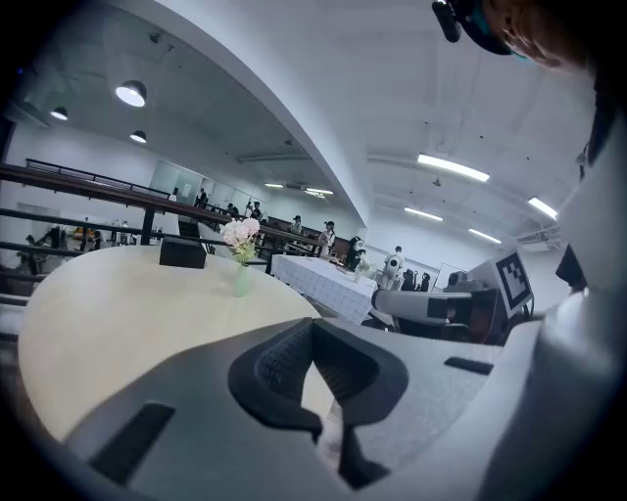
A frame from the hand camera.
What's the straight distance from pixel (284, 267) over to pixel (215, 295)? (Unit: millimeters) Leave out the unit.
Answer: 1002
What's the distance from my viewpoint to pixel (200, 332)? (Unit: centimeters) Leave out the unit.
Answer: 28.8
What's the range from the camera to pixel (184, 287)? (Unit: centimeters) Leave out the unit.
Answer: 41.9
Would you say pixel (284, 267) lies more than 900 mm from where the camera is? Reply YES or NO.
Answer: YES
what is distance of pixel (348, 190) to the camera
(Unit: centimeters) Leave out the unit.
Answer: 287.6
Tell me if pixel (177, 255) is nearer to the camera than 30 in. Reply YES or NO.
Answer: YES
